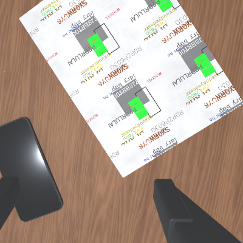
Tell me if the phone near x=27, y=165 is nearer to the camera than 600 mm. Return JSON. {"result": true}
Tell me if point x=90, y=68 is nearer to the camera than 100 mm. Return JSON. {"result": false}
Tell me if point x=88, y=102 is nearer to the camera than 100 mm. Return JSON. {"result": false}
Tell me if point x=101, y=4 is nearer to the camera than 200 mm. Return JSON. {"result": false}
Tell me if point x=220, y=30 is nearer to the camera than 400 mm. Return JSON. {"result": true}
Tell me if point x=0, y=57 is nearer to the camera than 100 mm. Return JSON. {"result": false}
